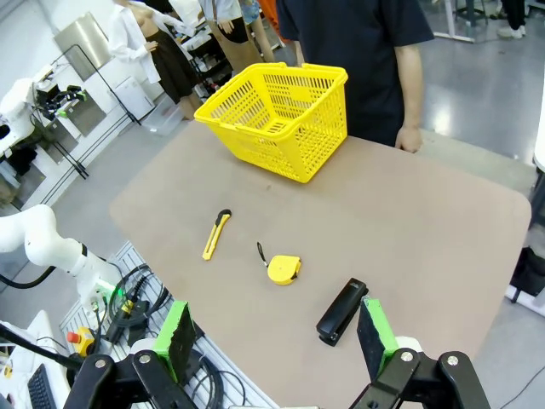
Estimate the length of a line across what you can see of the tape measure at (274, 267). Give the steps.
Physical span ≈ 5.2 cm
Edges: (270, 279), (279, 255)
Apparent span = sqrt((279 - 270)^2 + (279 - 255)^2) = 26 px
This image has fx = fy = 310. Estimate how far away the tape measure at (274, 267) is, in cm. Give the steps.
Distance = focal length * physical span / apparent span = 310 * 5.2 / 26 = 62.0 cm
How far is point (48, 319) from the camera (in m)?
0.978
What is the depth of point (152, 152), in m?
3.150
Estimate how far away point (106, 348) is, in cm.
83.9
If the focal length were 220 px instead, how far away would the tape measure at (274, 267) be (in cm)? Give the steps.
Distance = focal length * physical span / apparent span = 220 * 5.2 / 26 = 44.0 cm
